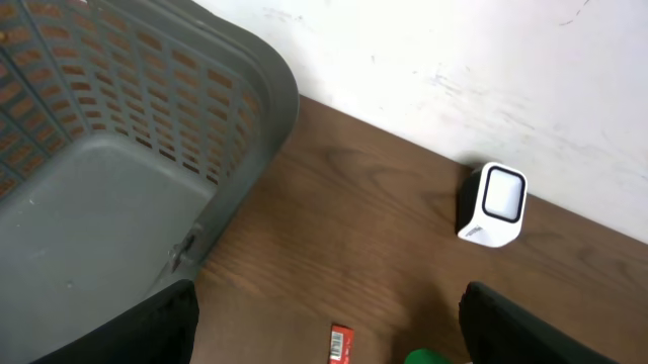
Measured left/right from the fingertips, the grey basket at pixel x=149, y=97 sits 204 millimetres to the left.
The grey basket is at a depth of 376 millimetres.
